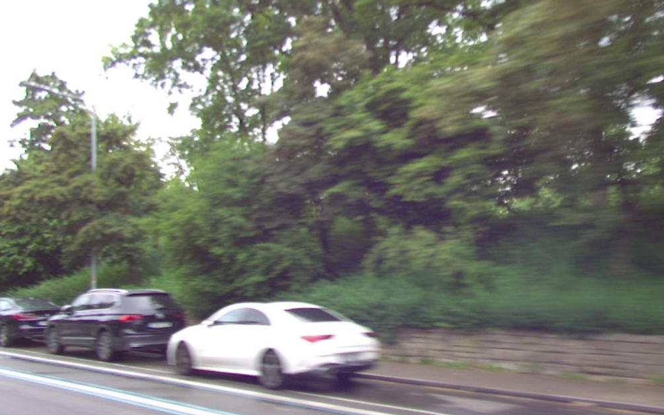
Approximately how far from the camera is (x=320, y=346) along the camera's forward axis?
410 inches

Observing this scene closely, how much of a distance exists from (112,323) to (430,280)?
7.29 meters

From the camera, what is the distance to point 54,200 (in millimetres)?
23571

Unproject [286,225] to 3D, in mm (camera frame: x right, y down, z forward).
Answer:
(-1170, 468, 17749)

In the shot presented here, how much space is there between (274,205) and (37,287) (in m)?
20.4

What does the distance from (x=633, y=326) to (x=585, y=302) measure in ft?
3.10

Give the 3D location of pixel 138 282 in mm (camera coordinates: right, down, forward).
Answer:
(-6826, 2635, 24310)

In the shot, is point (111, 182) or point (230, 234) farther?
point (111, 182)

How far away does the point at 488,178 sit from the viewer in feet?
55.0

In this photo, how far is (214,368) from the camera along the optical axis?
1212cm

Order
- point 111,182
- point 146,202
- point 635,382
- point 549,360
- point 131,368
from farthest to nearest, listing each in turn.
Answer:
point 111,182, point 146,202, point 131,368, point 549,360, point 635,382

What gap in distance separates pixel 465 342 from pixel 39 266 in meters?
23.9

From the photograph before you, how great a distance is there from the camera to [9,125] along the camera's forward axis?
37.0 meters

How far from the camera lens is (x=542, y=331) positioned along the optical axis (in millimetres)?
11997

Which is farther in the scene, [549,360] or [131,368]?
[131,368]

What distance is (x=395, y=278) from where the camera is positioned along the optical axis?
17.3 metres

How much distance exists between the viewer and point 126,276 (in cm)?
2495

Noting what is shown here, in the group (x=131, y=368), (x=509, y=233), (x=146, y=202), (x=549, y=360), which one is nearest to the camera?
(x=549, y=360)

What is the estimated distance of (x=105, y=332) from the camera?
1591 cm

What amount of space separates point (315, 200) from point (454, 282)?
22.7 ft

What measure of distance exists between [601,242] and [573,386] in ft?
16.2

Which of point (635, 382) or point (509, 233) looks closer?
point (635, 382)

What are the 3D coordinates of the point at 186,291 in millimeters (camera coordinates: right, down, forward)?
(-4537, 2572, 21195)
